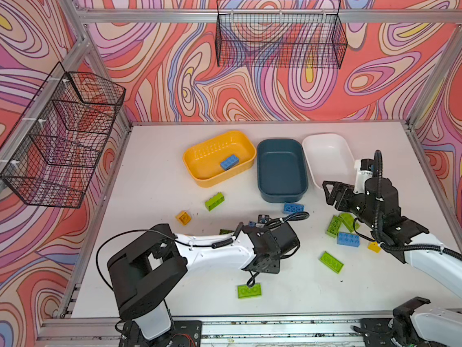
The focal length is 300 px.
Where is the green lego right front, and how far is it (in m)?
(335, 264), 0.863 m
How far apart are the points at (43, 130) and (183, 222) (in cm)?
45.3
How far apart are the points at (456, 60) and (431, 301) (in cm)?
80.1
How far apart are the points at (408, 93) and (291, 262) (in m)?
0.82
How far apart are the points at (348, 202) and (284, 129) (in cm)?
55.8
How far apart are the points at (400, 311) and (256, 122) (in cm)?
84.4
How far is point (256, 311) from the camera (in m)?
0.80
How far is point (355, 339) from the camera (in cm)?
75.1
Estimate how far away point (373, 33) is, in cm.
101.5
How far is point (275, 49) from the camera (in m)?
1.05
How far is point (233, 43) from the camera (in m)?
1.04
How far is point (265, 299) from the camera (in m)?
0.82
